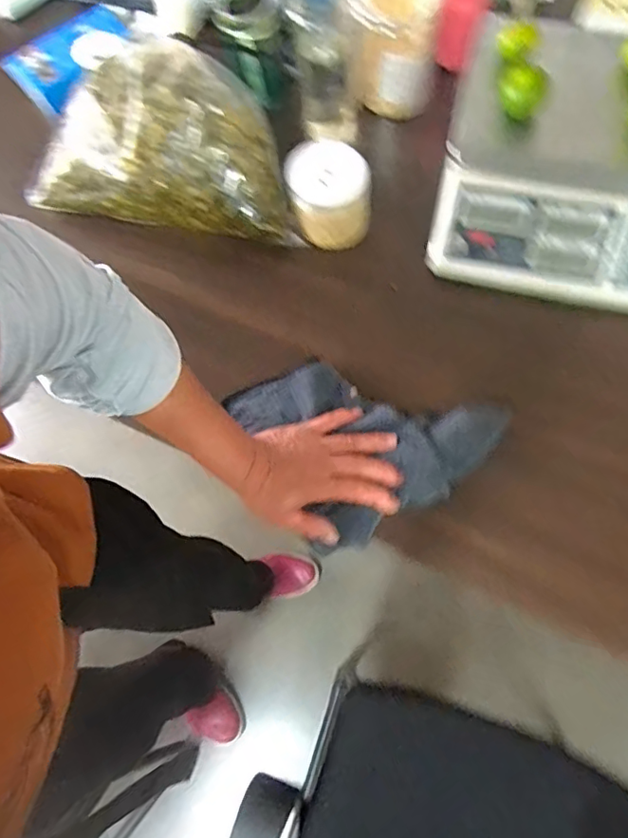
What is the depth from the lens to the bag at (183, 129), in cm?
58.5
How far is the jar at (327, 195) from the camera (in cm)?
60.0
